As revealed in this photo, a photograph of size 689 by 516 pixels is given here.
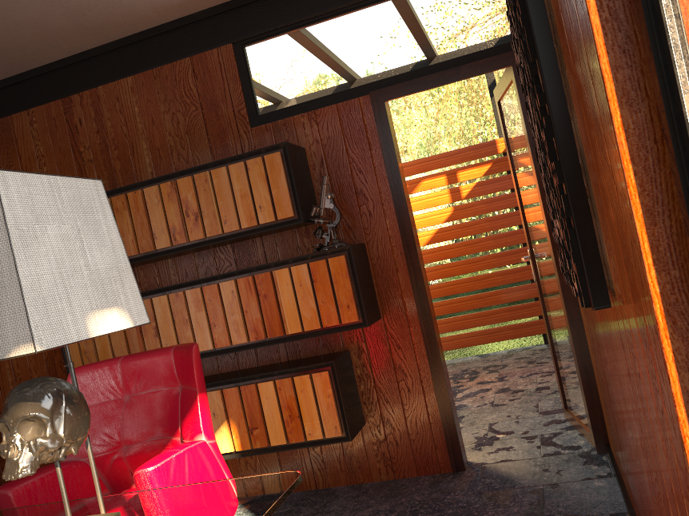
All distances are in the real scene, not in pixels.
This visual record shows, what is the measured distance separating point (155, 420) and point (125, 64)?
2.09 m

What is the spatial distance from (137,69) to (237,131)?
2.23 feet

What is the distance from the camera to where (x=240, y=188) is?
133 inches

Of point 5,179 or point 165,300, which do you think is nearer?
point 5,179

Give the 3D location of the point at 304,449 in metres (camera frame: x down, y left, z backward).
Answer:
(1.00, 0.21, -3.70)

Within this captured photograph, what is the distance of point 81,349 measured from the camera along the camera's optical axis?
3642 mm

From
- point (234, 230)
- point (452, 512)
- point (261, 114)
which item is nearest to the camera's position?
point (452, 512)

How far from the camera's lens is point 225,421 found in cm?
346

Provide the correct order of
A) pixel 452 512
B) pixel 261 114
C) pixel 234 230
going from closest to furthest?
pixel 452 512, pixel 234 230, pixel 261 114

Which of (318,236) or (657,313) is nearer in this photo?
(657,313)

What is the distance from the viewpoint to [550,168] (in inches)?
65.6

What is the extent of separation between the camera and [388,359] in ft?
11.7

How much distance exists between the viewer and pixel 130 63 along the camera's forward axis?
3.84m

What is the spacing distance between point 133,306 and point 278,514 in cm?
247

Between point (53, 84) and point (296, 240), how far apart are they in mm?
1681

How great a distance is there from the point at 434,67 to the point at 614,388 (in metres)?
1.86

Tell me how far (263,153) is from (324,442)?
1407 mm

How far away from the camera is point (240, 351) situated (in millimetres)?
3763

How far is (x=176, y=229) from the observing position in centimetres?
347

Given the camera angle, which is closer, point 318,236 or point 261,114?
point 318,236

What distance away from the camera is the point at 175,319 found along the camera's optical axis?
3.50 m

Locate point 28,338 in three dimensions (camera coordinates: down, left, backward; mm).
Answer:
(114, 448, -992)

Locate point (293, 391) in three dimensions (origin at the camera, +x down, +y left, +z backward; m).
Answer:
(0.64, 0.24, -3.36)
